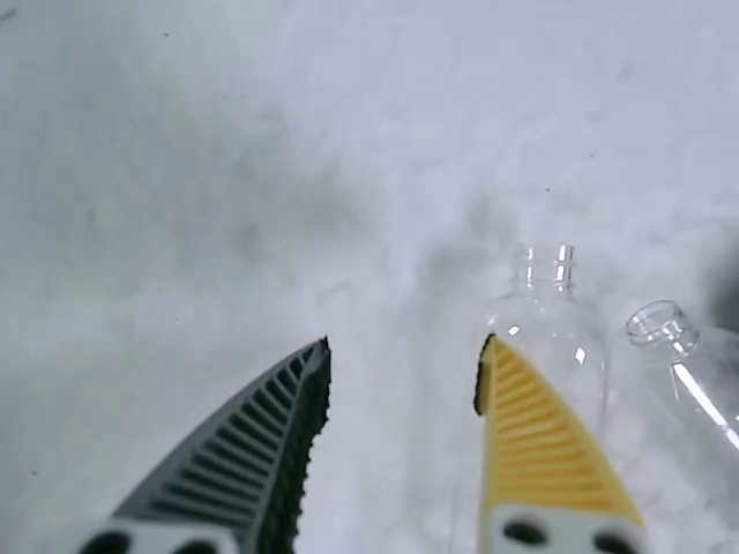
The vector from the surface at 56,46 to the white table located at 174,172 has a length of 4.9 centimeters.
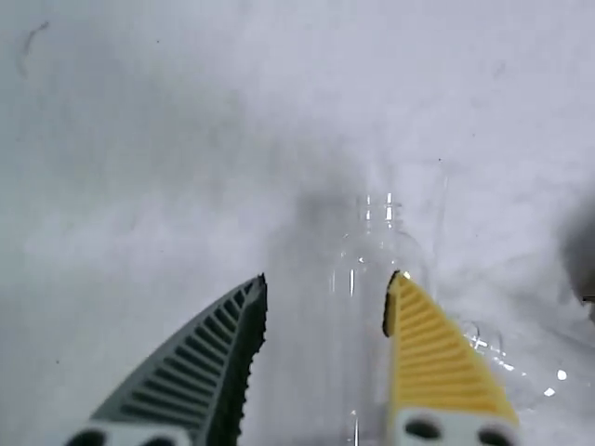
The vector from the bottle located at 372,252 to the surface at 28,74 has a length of 15.5 centimeters.
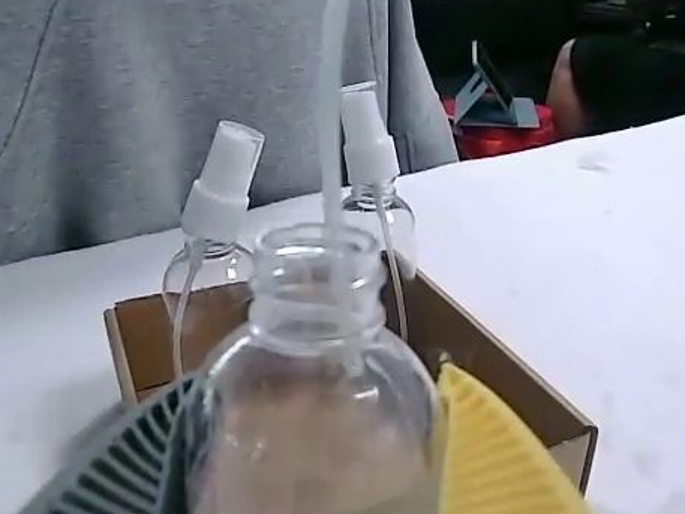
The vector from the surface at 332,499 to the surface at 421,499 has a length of 1.4 centimeters.
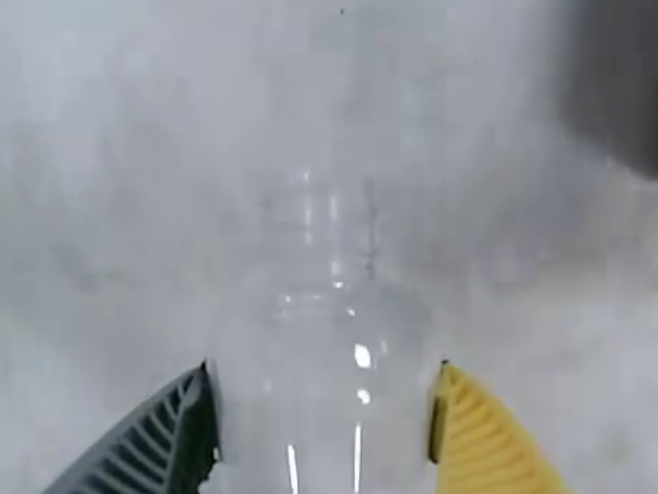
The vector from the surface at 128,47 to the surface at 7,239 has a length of 6.6 centimeters.
